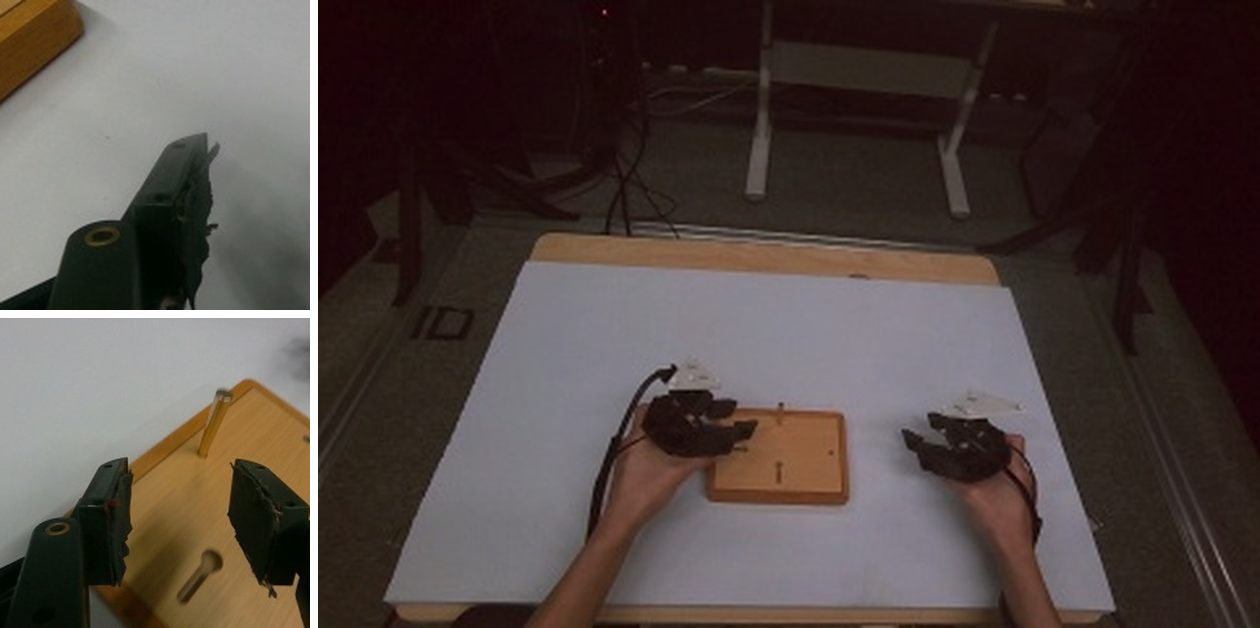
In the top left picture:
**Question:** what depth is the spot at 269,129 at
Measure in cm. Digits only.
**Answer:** 13

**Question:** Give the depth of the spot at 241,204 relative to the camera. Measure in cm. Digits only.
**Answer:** 12

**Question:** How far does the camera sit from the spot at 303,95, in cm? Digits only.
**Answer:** 14

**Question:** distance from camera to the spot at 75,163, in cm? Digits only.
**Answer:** 14

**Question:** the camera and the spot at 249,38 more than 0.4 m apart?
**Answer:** no

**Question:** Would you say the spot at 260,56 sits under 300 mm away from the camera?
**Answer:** yes

